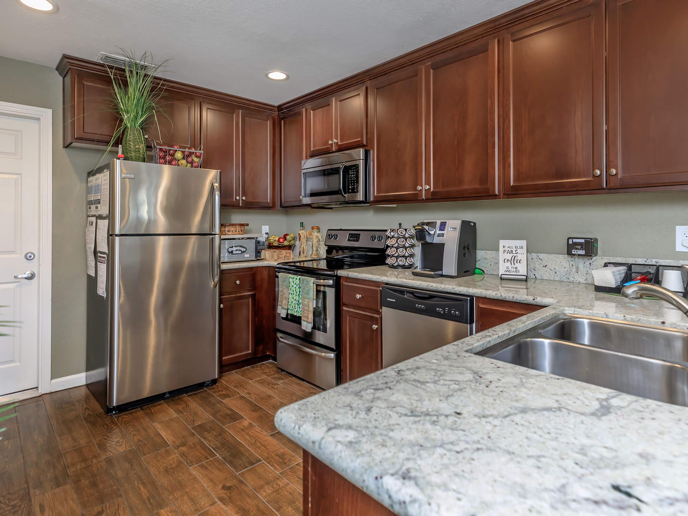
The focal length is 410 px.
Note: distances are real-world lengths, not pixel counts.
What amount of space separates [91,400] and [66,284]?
0.87m

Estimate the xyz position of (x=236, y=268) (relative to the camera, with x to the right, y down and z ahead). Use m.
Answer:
(-0.86, 0.09, 3.29)

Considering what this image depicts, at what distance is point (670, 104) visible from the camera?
5.68ft

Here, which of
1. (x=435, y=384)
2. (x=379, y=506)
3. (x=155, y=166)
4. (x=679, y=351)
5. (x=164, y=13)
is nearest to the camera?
(x=379, y=506)

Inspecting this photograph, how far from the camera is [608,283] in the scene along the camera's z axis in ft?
6.44

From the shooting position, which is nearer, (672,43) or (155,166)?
(672,43)

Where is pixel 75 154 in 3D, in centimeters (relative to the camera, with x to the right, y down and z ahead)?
(-198, -76, 303)

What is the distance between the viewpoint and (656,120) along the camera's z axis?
1767mm

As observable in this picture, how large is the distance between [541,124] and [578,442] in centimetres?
193

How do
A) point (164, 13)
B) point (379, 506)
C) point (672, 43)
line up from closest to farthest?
point (379, 506), point (672, 43), point (164, 13)

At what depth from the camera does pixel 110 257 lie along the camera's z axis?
2546mm

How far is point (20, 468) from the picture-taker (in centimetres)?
202

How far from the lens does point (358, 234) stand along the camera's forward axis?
11.4 feet

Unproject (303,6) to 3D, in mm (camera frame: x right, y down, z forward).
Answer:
(-209, -1309, 2136)

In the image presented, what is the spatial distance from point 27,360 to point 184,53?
2.43 metres

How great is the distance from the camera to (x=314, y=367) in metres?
3.02

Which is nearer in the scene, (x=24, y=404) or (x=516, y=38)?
(x=516, y=38)

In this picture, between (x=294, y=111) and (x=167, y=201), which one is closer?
(x=167, y=201)

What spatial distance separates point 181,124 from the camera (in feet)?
10.6

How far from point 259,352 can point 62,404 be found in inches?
54.2

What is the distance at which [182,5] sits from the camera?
2113 millimetres

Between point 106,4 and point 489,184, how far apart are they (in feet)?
7.34

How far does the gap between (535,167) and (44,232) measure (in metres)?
3.26
